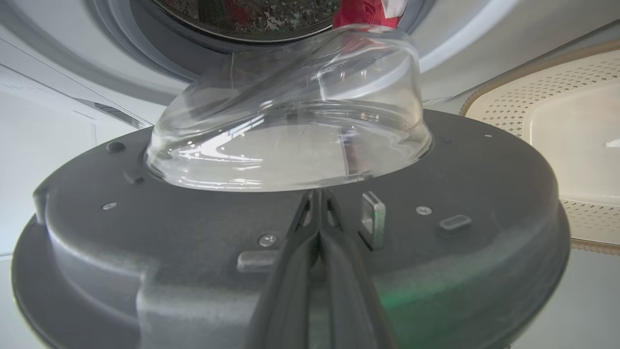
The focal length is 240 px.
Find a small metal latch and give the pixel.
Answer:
(372, 217)

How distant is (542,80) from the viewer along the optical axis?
0.924 feet

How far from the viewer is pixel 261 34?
15.01 inches

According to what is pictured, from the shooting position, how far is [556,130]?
0.328 meters

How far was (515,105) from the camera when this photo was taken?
1.056ft

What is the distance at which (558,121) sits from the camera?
32.1cm

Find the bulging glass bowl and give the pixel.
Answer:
(291, 120)

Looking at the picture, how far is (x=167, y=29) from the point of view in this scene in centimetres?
30.7

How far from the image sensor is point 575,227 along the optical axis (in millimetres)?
324
